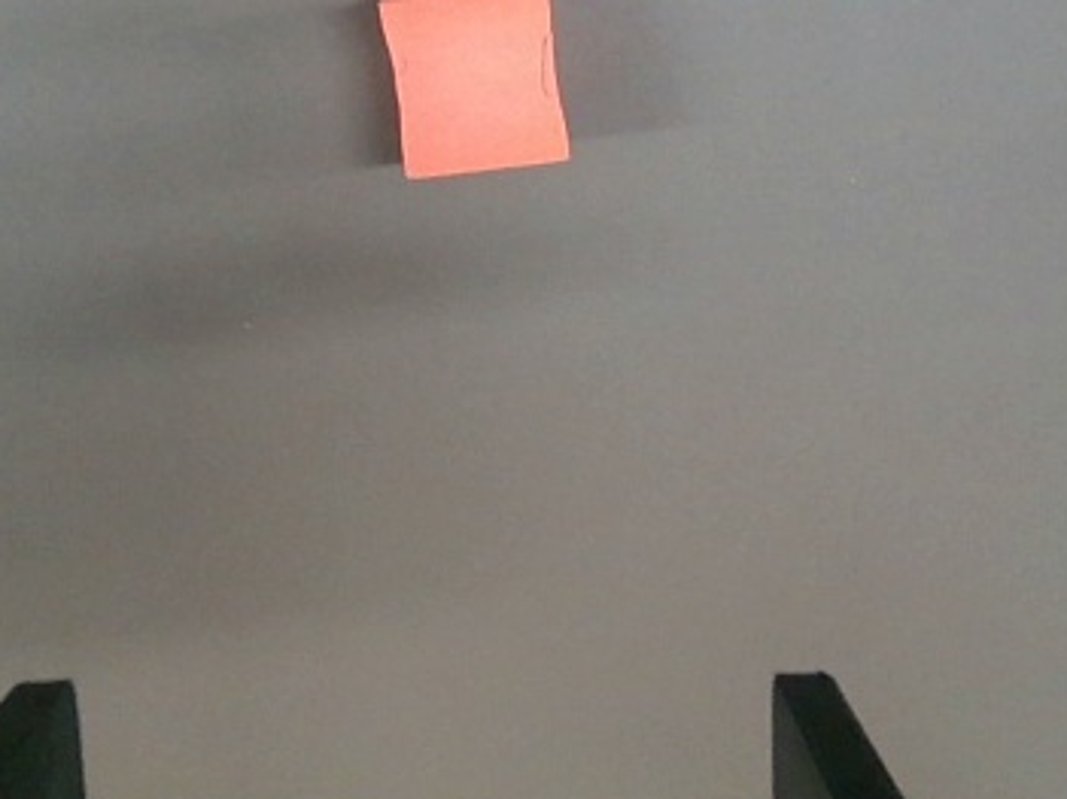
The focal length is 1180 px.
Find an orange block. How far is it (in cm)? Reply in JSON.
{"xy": [469, 41], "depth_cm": 41.7}
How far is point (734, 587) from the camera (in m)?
0.535
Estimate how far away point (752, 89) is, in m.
0.466
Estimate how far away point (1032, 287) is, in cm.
49.3
